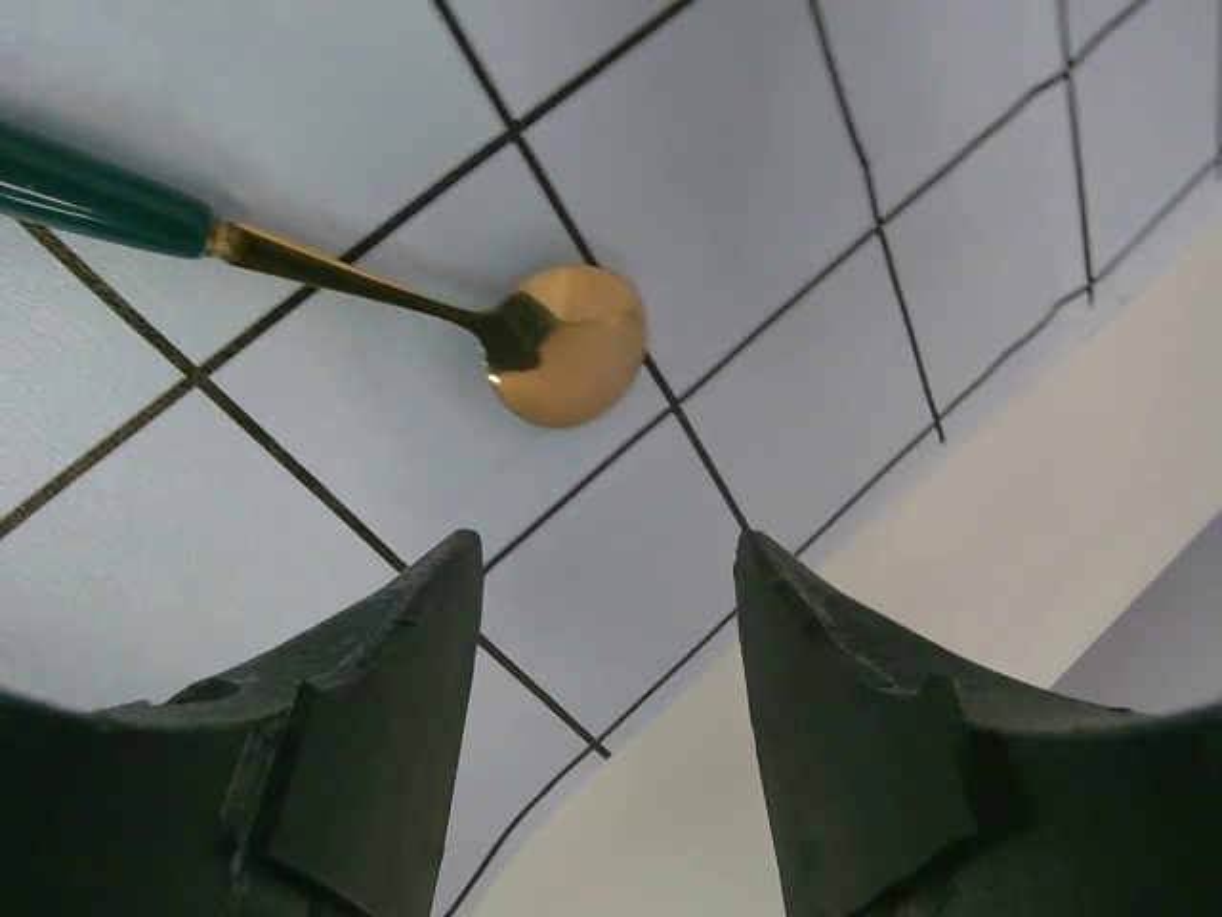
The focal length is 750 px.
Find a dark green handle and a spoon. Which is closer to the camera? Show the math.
Dark green handle: pixel (52, 186), depth ≈ 11.7 cm
Spoon: pixel (562, 339), depth ≈ 17.8 cm
Comparison: 11.7 < 17.8
Closer: dark green handle
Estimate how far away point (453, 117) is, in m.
0.151
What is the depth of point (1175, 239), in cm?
29.8
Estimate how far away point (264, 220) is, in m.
0.142
